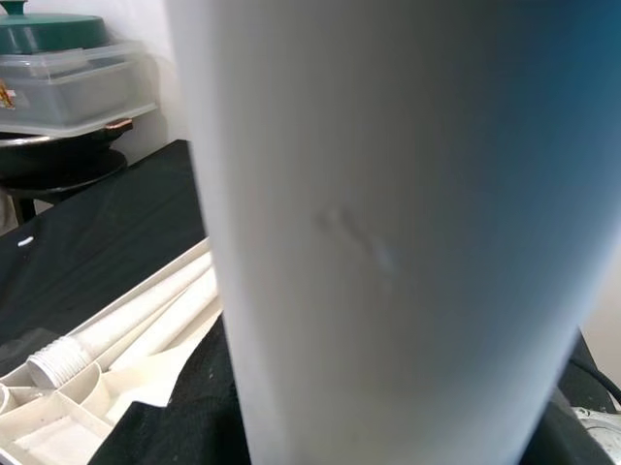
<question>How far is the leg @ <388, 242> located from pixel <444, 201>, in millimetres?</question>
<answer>9 mm</answer>
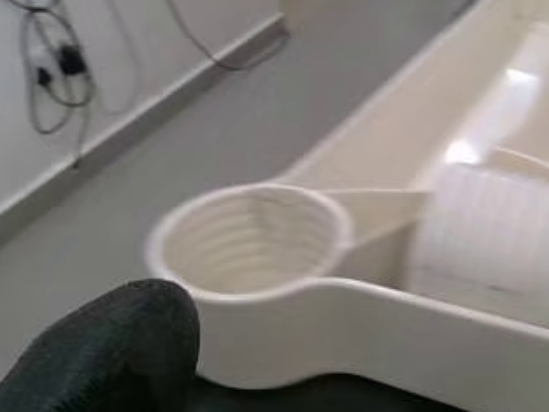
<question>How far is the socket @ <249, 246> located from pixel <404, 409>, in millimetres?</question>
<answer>67 mm</answer>
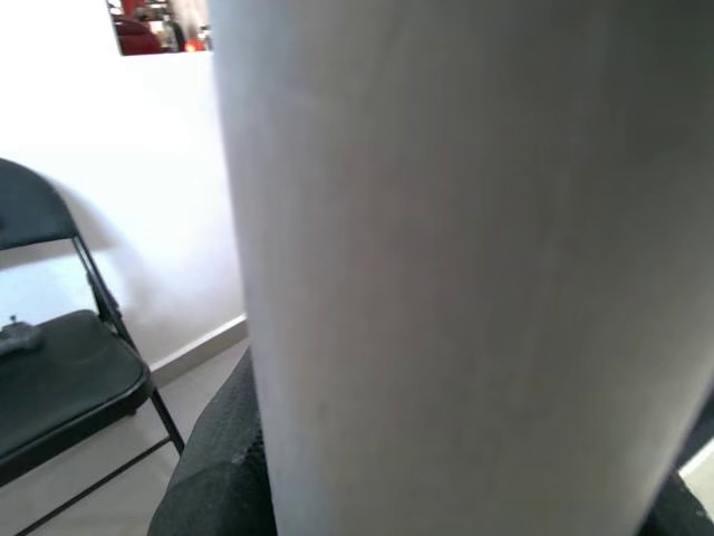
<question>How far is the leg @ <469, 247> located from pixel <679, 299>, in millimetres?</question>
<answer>28 mm</answer>
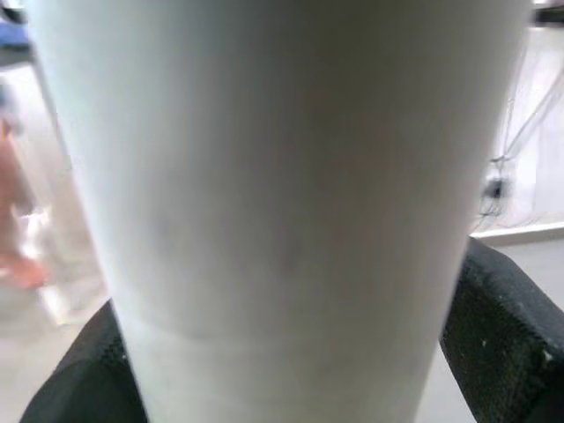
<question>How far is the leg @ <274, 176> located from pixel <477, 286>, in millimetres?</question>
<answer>48 mm</answer>
